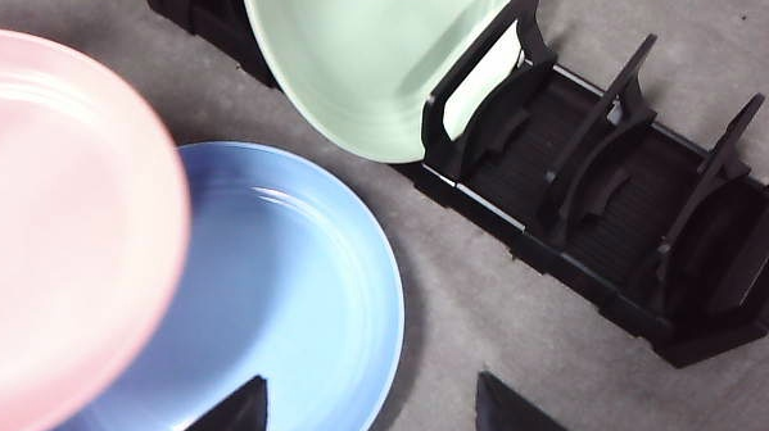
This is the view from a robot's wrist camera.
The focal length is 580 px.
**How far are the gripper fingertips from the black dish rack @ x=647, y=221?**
0.269 m.

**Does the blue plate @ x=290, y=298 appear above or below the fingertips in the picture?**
Above.

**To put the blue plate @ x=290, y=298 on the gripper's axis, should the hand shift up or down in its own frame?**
Down.

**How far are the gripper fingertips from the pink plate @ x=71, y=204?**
0.234 m.

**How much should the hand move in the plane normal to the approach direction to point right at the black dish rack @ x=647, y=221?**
Right by 0.160 m, down by 0.031 m.

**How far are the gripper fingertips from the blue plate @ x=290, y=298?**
0.201 m.

